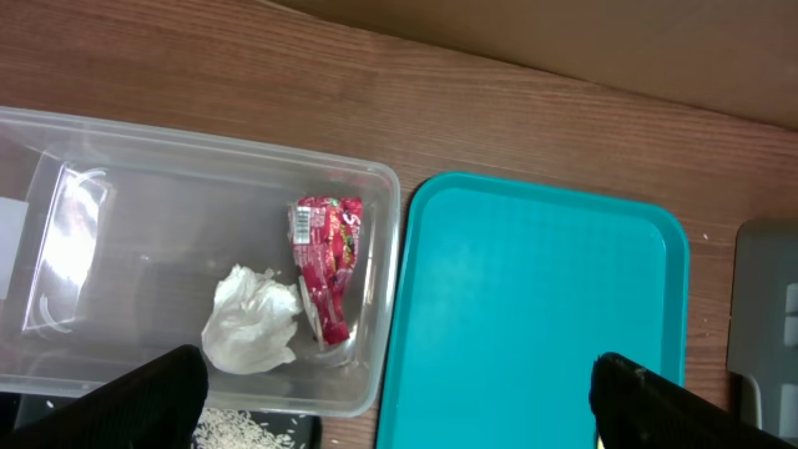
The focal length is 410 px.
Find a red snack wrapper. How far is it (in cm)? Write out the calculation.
Location: (326, 217)
Opposite edges: (326, 197), (326, 343)
Size in pixels = 343 - 197 = 146 px
Real size ≈ 12.9 cm
Distance = focal length * real size / size in pixels = 410 * 12.9 / 146 = 36.2 cm
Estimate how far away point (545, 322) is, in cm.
41.6
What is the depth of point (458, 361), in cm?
40.0
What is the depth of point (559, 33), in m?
0.382
